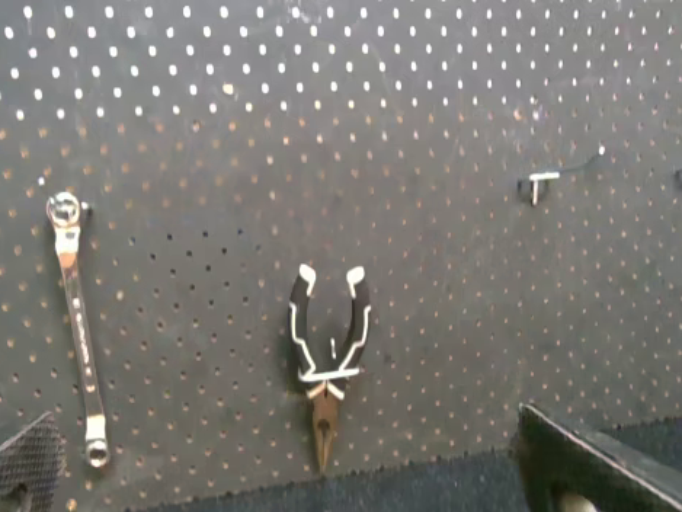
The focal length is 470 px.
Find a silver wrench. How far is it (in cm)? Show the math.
Position in the image: (64, 208)
Edges: (65, 192), (90, 464)
Span in the image = sqrt((90 - 65)**2 + (464 - 192)**2) = 273 px
Real span ~ 19.6 cm
Depth = focal length * real span / span in the image = 470 * 19.6 / 273 = 33.7 cm
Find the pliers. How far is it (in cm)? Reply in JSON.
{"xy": [323, 378], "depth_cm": 33.7}
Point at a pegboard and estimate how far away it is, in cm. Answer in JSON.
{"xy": [278, 136], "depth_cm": 34.6}
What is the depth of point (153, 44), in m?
0.324
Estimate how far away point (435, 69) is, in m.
0.361
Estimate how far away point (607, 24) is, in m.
0.380
